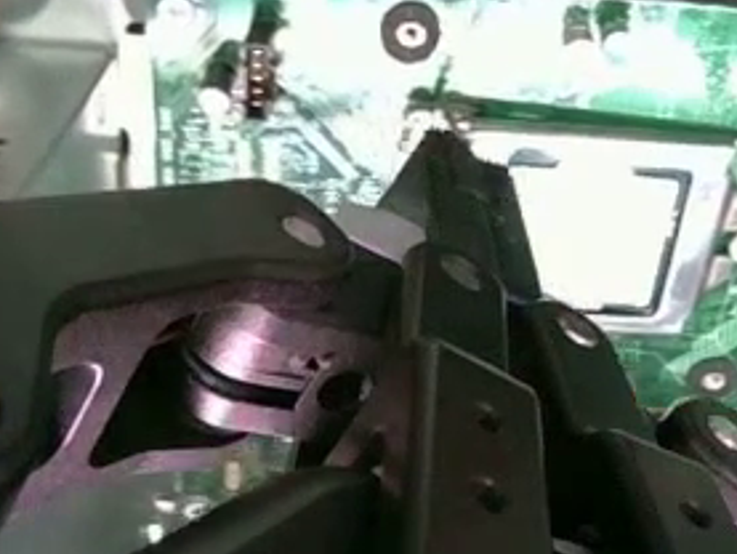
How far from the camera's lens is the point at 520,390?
0.102 metres

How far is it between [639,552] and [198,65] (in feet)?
0.468

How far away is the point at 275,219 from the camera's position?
11.4 cm

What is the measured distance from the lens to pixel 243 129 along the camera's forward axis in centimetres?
21.1

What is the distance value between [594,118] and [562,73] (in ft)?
0.038

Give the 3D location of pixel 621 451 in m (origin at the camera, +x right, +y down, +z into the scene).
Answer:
(0.024, 0.016, 0.099)

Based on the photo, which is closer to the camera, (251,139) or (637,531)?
(637,531)

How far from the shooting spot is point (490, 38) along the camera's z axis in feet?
0.645

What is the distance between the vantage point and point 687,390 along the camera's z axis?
0.789 ft

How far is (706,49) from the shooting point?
19.5cm

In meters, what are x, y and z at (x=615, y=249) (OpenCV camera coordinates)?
(0.051, -0.006, 0.215)

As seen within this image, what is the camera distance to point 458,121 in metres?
0.204

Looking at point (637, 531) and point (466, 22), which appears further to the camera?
point (466, 22)

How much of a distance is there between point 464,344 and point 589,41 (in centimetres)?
10.3

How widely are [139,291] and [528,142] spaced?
12.4 centimetres

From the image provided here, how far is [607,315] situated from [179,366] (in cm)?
13.2

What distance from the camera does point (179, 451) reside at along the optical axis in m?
0.116

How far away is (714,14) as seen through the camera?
0.191 meters

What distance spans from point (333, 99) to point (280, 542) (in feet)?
0.452

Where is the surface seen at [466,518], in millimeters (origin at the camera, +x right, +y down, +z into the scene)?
(8, 18, 81)
